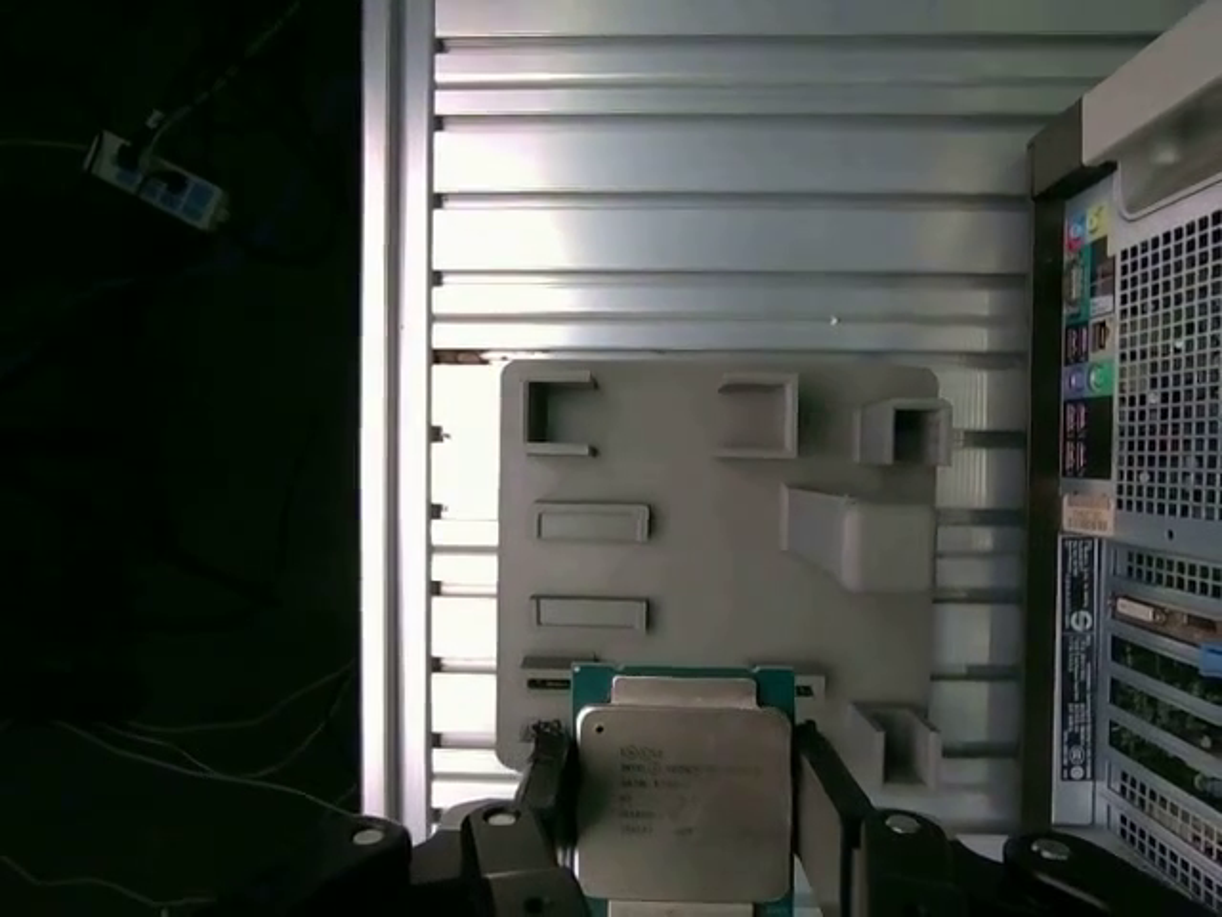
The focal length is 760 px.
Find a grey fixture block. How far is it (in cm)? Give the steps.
Location: (875, 545)
Edge pixels: (849, 590), (862, 501)
Size in pixels = √((862 - 849)² + (590 - 501)²) = 90 px
Real size ≈ 2.9 cm
Depth = focal length · real size / size in pixels = 760 · 2.9 / 90 = 24.5 cm
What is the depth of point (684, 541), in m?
0.377
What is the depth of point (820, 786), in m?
0.130
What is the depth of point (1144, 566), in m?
0.327
